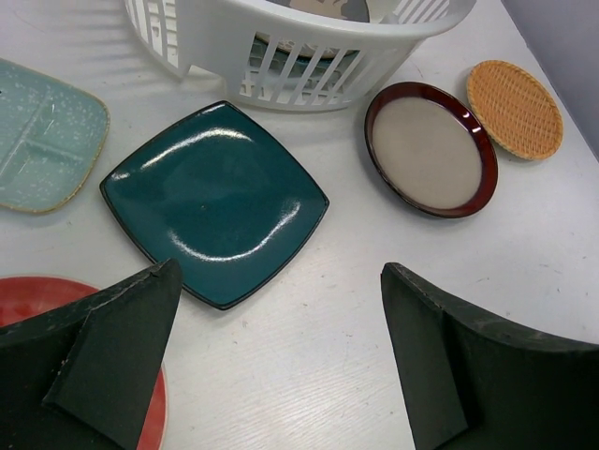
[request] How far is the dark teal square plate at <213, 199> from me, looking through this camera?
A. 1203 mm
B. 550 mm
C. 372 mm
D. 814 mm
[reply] C
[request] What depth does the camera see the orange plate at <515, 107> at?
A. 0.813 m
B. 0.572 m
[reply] B
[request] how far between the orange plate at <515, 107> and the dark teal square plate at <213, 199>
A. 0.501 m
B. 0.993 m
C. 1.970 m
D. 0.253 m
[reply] A
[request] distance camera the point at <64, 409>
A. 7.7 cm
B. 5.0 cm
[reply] A
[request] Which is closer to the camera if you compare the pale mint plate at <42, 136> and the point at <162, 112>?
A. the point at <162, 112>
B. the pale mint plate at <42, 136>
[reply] B
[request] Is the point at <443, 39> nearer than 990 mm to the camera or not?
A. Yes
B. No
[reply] A
